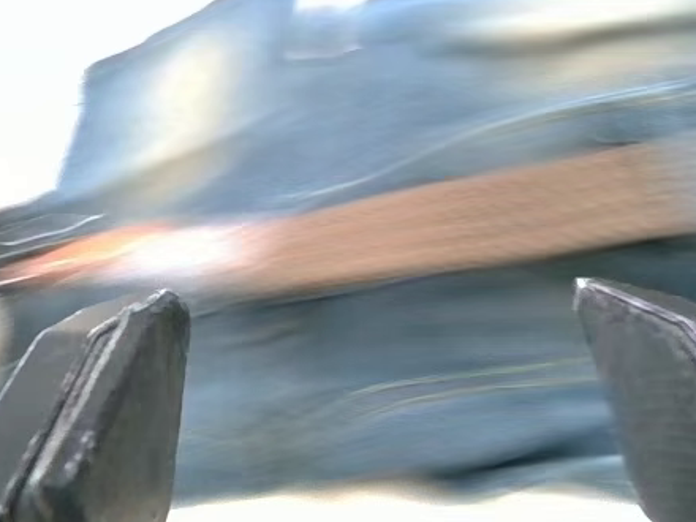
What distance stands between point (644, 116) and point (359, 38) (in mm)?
155

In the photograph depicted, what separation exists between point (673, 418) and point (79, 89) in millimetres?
505

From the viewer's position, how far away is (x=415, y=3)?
29.1 cm

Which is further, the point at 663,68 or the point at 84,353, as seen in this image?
the point at 663,68

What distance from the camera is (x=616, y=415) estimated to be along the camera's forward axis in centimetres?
9.6

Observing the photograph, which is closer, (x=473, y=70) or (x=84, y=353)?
(x=84, y=353)

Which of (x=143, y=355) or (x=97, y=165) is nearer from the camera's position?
(x=143, y=355)

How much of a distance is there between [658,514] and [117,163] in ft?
1.191

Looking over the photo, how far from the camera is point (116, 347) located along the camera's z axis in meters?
0.073

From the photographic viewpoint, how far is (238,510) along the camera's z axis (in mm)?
225

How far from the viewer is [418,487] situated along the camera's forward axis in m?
0.194

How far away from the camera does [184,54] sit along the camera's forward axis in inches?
16.31

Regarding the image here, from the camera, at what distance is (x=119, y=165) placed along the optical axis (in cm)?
37.8

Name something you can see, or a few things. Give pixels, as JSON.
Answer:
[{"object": "belt", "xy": [518, 212]}]

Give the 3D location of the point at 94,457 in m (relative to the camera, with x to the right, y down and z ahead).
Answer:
(-0.026, 0.020, 0.062)

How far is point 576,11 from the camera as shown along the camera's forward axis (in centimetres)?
23.5

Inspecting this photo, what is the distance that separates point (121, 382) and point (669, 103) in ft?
0.626

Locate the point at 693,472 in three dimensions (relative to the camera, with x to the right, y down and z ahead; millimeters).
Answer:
(41, 25, 74)
